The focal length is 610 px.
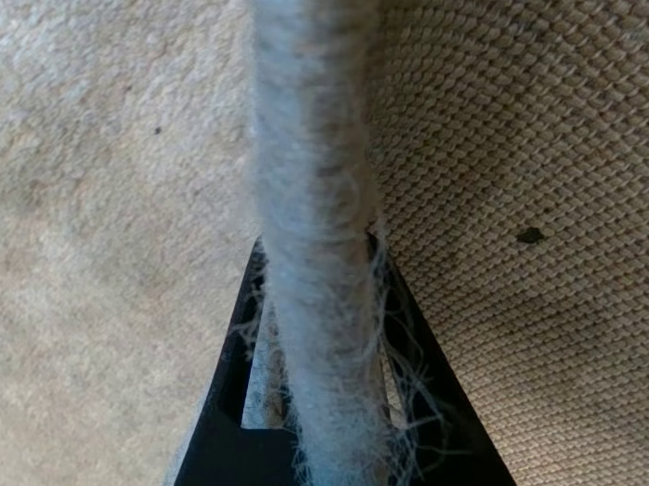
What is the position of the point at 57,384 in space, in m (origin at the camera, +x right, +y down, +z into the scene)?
(-0.140, 0.074, 0.306)

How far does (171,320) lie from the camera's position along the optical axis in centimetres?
27.1

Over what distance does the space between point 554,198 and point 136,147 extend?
0.14 metres

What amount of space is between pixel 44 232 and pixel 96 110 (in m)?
0.07

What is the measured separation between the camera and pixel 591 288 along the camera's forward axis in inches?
7.08

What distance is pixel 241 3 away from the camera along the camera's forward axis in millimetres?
187

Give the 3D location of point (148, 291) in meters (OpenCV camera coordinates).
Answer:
(-0.077, 0.021, 0.262)

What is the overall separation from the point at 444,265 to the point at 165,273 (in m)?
0.13

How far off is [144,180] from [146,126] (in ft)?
0.07

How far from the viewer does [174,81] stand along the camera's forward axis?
8.05 inches

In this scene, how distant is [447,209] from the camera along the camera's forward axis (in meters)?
0.17

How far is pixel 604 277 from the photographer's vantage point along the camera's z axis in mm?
178

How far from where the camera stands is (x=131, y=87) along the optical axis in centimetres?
20.6

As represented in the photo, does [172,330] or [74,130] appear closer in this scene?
[74,130]

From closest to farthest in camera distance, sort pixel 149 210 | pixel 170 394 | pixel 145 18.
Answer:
pixel 145 18, pixel 149 210, pixel 170 394

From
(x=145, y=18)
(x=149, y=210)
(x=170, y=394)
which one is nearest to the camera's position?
(x=145, y=18)

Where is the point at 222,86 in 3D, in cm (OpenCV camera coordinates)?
(-3.4, -5.2, 20.5)

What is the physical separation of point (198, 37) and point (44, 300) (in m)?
0.15

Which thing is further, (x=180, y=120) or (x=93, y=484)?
(x=93, y=484)

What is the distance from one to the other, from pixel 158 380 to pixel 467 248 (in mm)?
183

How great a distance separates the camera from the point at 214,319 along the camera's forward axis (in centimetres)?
26.9

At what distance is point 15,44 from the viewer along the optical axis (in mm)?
198

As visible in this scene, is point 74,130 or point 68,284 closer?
point 74,130
